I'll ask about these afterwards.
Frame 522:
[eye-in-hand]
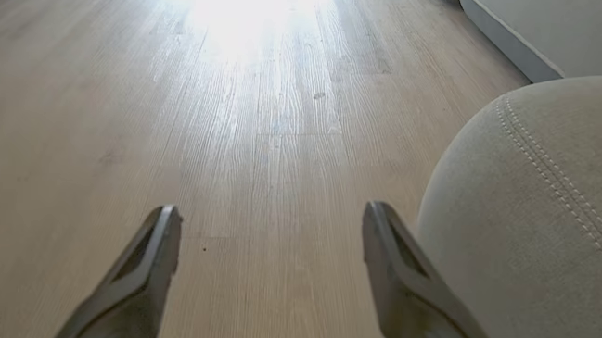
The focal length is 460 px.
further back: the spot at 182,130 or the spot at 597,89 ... the spot at 182,130
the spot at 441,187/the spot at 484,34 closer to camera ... the spot at 441,187
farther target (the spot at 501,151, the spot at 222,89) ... the spot at 222,89
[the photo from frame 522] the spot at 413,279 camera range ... 0.09 m
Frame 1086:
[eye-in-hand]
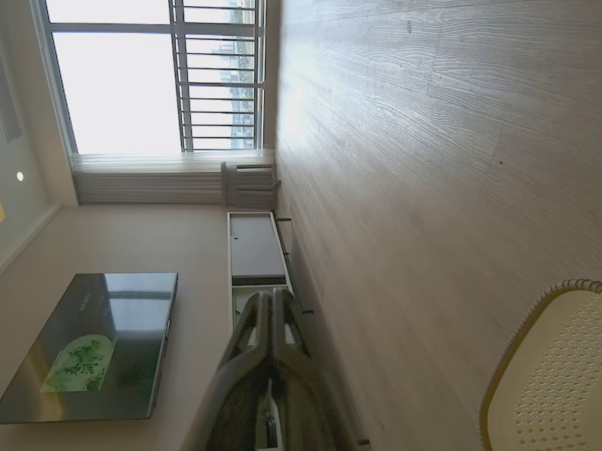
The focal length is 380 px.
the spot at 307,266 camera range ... 2.44 m
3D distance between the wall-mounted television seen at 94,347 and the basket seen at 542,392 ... 2.28 m
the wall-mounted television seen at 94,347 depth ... 2.10 m
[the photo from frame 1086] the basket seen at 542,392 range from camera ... 0.47 m
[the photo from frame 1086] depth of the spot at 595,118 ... 0.54 m
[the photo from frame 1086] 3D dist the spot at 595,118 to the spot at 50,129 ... 4.49 m
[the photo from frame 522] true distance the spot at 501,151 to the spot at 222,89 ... 0.87 m
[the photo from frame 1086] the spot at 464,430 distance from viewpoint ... 0.84 m
